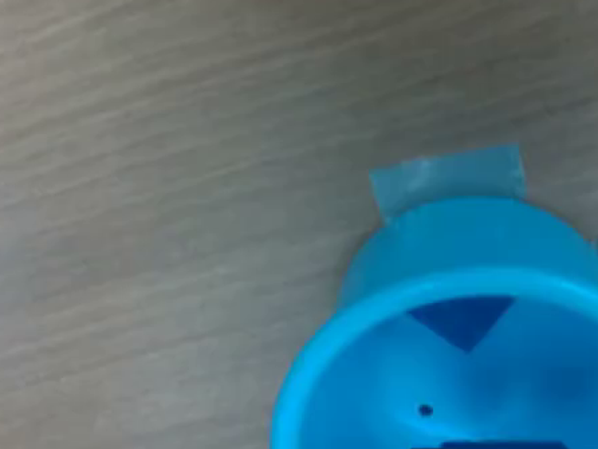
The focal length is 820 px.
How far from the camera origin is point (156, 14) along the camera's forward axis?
0.234 metres

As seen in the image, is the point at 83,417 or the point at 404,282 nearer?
the point at 404,282

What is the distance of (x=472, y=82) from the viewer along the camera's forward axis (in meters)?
0.227

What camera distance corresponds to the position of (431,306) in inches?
8.56

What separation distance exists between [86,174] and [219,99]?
4.9cm

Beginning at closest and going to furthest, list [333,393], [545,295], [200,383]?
[545,295] < [333,393] < [200,383]

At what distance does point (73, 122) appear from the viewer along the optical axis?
0.250 meters

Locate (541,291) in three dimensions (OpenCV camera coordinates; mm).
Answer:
(50, 14, 168)

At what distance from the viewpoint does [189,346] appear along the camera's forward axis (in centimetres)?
27.2

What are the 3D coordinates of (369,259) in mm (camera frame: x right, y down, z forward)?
(19, 10, 223)

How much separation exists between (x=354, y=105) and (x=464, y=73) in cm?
3.2

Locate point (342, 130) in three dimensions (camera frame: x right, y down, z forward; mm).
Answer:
(13, -27, 238)

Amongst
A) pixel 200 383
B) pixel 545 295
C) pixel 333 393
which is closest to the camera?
pixel 545 295

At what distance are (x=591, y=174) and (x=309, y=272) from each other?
90mm

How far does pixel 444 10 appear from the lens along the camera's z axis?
222 mm

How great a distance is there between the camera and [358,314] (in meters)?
0.176

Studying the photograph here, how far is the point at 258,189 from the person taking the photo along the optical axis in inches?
9.80

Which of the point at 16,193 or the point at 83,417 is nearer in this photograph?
the point at 16,193

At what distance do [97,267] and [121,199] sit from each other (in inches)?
1.01

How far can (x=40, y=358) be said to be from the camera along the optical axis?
283mm

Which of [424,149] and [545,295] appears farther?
[424,149]

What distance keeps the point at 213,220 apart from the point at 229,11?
63mm

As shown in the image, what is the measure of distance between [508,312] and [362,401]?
2.05 inches
